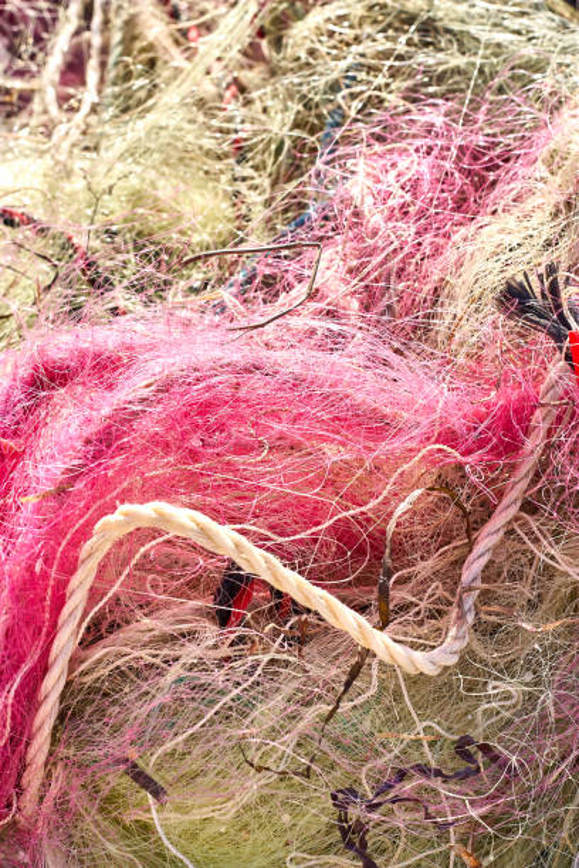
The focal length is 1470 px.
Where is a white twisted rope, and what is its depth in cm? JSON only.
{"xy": [280, 579], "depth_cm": 63.9}
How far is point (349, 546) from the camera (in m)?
0.737
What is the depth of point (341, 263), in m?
0.860
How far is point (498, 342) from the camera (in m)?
0.758
